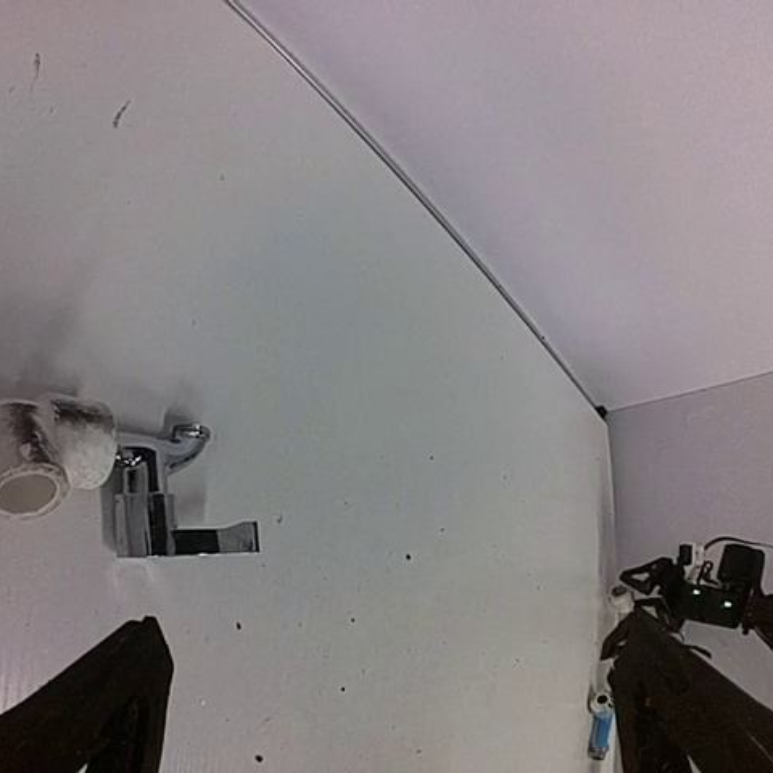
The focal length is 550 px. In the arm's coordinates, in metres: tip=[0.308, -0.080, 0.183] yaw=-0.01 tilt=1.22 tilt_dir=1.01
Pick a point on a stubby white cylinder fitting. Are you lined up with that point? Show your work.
Stubby white cylinder fitting: pixel (39, 450)
Where the gripper would land if it went straight down: (49, 613)
Error right in the image ≈ -0.033 m
Error up in the image ≈ 0.056 m
Image right, in the arm's axes = (cos(yaw), sin(yaw)) = (cos(-0.01), sin(-0.01)) = (1.000, -0.010)
Image up, in the arm's axes = (-sin(yaw), cos(yaw)) = (0.010, 1.000)
Move = error right · image right + error up · image up = -0.033 · (1.000, -0.010) + 0.056 · (0.010, 1.000) = (-0.032, 0.056) m
New position = tip + move = (0.308, -0.080) + (-0.032, 0.056) = (0.276, -0.024) m
Distance to move = √((-0.032)² + 0.056²) = 0.064 m
Lined up (within 0.02 m)? 0.064 ≥ 0.02, so no
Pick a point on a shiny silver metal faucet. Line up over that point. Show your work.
Shiny silver metal faucet: pixel (145, 459)
Where the gripper would land if it went straight down: (49, 613)
Error right in the image ≈ 0.026 m
Error up in the image ≈ 0.075 m
Image right, in the arm's axes = (cos(yaw), sin(yaw)) = (cos(-0.01), sin(-0.01)) = (1.000, -0.010)
Image up, in the arm's axes = (-sin(yaw), cos(yaw)) = (0.010, 1.000)
Move = error right · image right + error up · image up = 0.026 · (1.000, -0.010) + 0.075 · (0.010, 1.000) = (0.027, 0.075) m
New position = tip + move = (0.308, -0.080) + (0.027, 0.075) = (0.335, -0.005) m
Distance to move = √(0.027² + 0.075²) = 0.080 m
Lined up already (within 0.02 m)? 0.080 ≥ 0.02, so no
